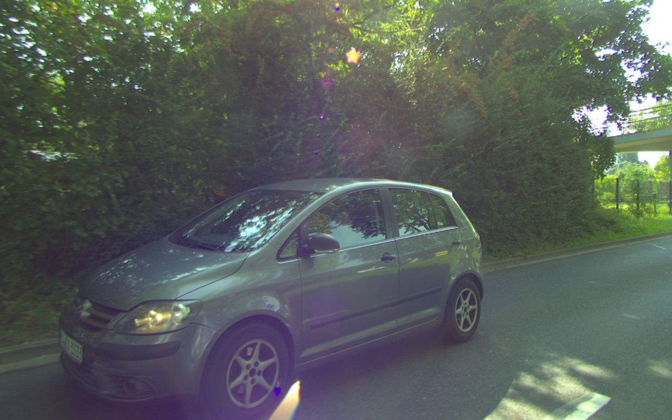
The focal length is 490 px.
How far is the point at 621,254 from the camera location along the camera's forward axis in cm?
1173

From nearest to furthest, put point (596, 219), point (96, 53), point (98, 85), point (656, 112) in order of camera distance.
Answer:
point (96, 53), point (98, 85), point (596, 219), point (656, 112)

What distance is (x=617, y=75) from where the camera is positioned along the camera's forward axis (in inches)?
586

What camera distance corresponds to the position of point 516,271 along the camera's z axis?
355 inches

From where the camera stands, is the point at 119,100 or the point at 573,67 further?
the point at 573,67

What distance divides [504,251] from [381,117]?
447 centimetres

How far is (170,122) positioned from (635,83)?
1466cm

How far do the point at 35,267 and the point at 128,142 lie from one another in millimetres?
1650

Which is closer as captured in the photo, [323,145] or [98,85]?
[98,85]

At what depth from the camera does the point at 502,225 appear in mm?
10714

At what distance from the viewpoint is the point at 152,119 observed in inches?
234

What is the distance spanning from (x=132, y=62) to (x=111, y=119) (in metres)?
0.80

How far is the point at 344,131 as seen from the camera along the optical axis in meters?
7.57

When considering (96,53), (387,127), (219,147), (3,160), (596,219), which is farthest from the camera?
(596,219)

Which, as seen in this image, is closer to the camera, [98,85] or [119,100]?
[98,85]

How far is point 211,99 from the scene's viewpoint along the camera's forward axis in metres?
6.57

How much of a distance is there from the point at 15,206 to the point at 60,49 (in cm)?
162

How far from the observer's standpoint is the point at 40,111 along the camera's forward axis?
522 cm

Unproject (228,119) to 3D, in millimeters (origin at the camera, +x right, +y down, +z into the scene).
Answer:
(-1485, -1214, 6641)

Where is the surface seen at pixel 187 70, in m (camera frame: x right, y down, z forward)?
(-2.03, -1.83, 6.49)

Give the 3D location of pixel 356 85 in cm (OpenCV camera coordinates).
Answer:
(32, -191, 777)

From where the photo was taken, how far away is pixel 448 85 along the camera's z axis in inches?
357

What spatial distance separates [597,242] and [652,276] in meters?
4.81
